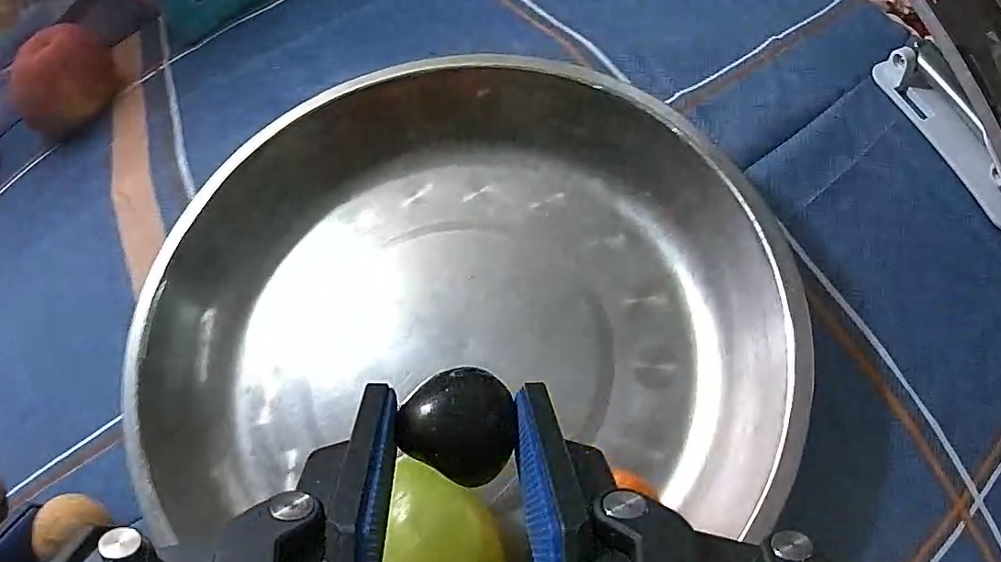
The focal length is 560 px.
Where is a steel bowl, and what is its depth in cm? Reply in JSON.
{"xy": [361, 195], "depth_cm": 23.3}
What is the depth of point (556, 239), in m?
0.209
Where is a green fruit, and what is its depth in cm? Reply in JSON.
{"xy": [439, 553], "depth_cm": 13.3}
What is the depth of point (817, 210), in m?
0.192
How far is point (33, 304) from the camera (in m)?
0.246
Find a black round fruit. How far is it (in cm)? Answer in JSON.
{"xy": [457, 424], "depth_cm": 10.9}
